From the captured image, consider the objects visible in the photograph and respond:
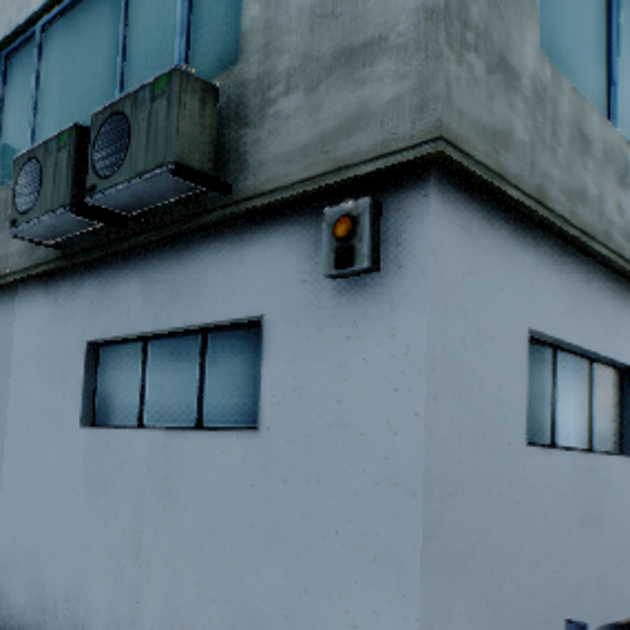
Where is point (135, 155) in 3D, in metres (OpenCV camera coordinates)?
(-1.67, -1.43, 6.51)

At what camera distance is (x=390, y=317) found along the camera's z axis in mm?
5510

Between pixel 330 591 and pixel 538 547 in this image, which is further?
pixel 538 547

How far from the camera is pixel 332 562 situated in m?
5.40

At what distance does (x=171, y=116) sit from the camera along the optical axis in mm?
6252

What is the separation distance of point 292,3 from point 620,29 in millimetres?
4522

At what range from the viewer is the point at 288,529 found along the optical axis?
5729mm

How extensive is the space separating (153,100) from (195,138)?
1.74ft

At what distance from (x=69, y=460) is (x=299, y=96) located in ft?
15.7

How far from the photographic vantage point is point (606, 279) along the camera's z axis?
8.25m

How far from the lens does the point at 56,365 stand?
8.50 meters

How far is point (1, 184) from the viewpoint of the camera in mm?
10444

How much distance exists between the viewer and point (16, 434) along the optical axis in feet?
29.1

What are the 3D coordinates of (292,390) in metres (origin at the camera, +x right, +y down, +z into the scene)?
(-0.21, 0.66, 5.98)

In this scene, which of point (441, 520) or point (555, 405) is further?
point (555, 405)

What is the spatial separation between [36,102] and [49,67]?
51 cm

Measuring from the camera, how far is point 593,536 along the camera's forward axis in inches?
293

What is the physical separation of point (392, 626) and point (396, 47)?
430 cm

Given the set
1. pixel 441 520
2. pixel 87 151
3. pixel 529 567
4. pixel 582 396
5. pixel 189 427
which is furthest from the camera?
pixel 582 396

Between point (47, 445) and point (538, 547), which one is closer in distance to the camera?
point (538, 547)

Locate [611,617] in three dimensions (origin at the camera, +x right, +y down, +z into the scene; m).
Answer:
(3.08, 3.24, 7.66)

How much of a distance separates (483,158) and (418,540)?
116 inches

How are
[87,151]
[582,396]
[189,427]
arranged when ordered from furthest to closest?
[582,396]
[87,151]
[189,427]
